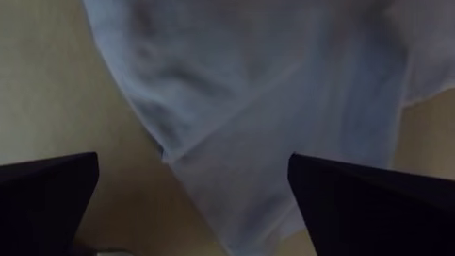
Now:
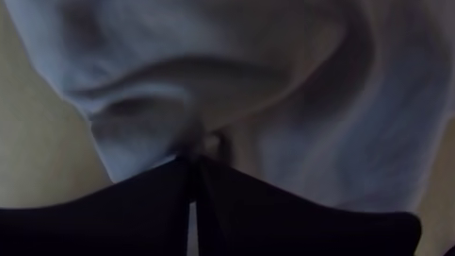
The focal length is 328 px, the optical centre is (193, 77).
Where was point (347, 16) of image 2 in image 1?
[325, 22]
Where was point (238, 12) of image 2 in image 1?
[250, 15]
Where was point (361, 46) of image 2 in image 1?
[335, 44]
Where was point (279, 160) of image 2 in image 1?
[274, 126]
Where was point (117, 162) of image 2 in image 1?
[155, 121]
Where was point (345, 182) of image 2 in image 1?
[323, 151]
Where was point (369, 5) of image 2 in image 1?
[342, 15]
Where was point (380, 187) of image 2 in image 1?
[351, 159]
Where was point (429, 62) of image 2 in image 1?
[388, 60]
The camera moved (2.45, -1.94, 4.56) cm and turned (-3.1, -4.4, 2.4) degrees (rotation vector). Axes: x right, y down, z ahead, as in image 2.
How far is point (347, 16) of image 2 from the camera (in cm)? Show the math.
In image 1: (325, 22)
Lens distortion: too large to triangulate
Depth ≈ 12.3 cm
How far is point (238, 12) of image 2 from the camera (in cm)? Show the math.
In image 1: (250, 15)
Lens distortion: small
Corrected for the turn = (250, 15) rotated by (3.1, 4.4, -2.4) degrees = (274, -8)
Parallax in x = 274 - 238 = 36 px
Pixels from centre = 274 - 193 = 81 px
Depth = (focal length * move right - pixels from centre * move ahead) / parallax = (328 * 2.45 - 81 * 4.56) / 36 = (803.6 - 369.36) / 36 = 434.24 / 36 = 12.1 cm
